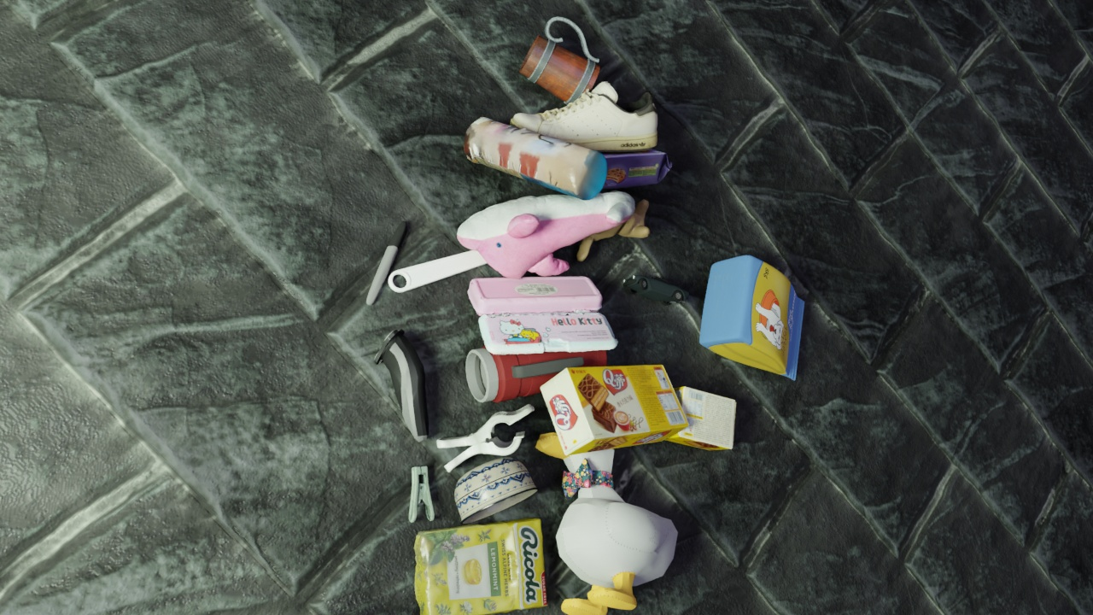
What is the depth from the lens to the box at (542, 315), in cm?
115.3
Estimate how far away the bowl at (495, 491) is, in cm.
107.6
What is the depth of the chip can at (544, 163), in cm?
114.7
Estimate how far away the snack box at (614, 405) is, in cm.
115.4
